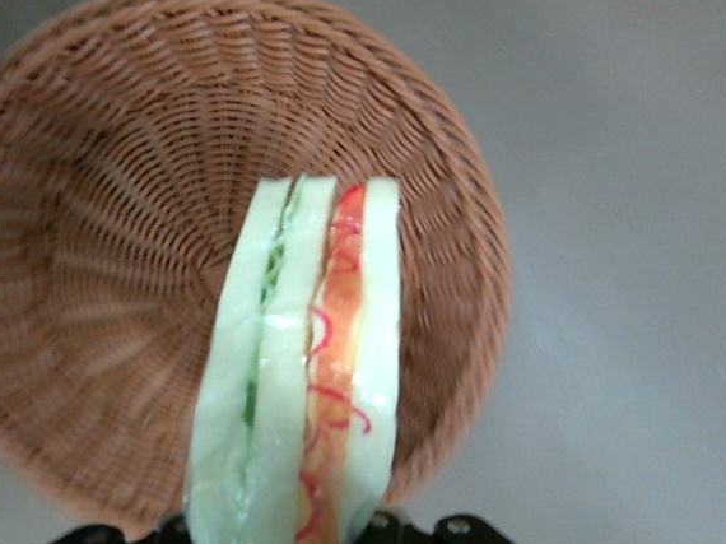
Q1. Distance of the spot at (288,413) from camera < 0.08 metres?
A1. No.

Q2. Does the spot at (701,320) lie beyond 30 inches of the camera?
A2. No.

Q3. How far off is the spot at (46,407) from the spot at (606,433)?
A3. The distance is about 333 millimetres.

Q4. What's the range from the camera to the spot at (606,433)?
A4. Roughly 318 millimetres.

